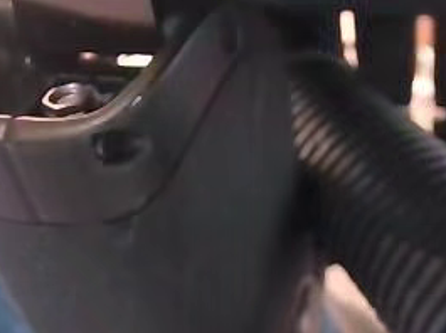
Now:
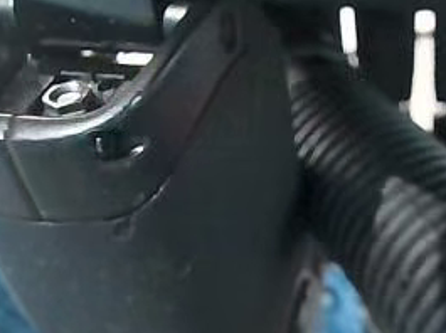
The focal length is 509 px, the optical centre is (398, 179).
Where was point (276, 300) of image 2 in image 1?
on the gripper
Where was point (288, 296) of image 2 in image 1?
on the gripper
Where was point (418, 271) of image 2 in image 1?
moved
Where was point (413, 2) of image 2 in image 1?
on the gripper
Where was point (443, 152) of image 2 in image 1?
on the gripper
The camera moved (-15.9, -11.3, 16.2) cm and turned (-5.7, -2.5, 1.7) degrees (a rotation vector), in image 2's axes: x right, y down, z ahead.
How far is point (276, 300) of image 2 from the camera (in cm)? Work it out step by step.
Match in image 1: it moves with the camera, so can't triangulate
Depth ≈ 7.7 cm
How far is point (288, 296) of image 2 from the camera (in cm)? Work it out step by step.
Match in image 1: it moves with the camera, so can't triangulate
Depth ≈ 8.0 cm
